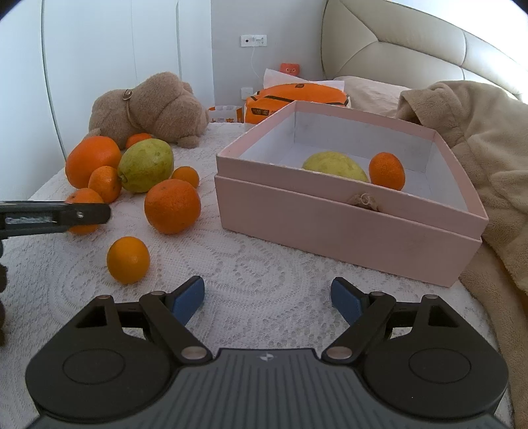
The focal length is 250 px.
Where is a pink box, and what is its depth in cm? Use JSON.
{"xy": [330, 228], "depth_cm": 16.5}
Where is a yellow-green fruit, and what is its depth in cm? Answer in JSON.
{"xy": [333, 165], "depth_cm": 17.6}
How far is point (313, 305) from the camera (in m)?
0.152
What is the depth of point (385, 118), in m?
0.271
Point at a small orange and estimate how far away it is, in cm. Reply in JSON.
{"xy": [386, 170], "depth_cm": 22.5}
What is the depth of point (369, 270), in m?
0.173
